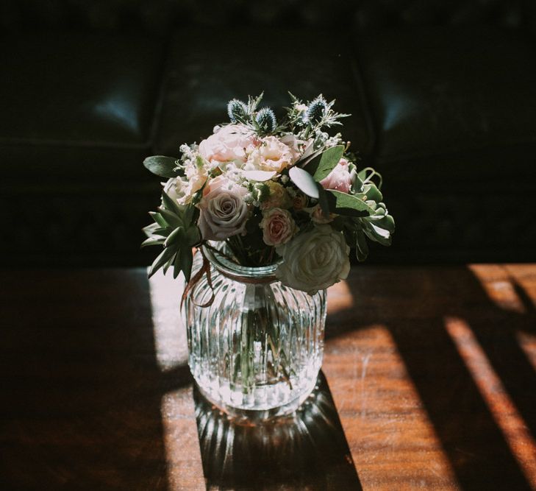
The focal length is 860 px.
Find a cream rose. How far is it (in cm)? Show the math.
Position in the image: (314, 260)
Edges: (277, 277), (346, 244)
Size in pixels = sqrt((346 - 277)^2 + (277 - 244)^2) = 76 px
Actual size: about 8.0 cm
Depth = focal length * actual size / size in pixels = 860 * 8.0 / 76 = 90.5 cm
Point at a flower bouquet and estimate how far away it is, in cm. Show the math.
Position in the image: (264, 244)
Edges: (240, 408), (290, 94)
Size in pixels = sqrt((290 - 240)^2 + (408 - 94)^2) = 318 px
Actual size: about 34.6 cm
Depth = focal length * actual size / size in pixels = 860 * 34.6 / 318 = 93.6 cm
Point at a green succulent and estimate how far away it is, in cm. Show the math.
Position in the image: (173, 236)
Edges: (170, 198), (174, 277)
Size in pixels = sqrt((174 - 170)^2 + (277 - 198)^2) = 79 px
Actual size: about 8.6 cm
Depth = focal length * actual size / size in pixels = 860 * 8.6 / 79 = 93.6 cm
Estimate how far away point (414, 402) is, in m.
1.101
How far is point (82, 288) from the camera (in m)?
1.269
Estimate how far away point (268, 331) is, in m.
1.031
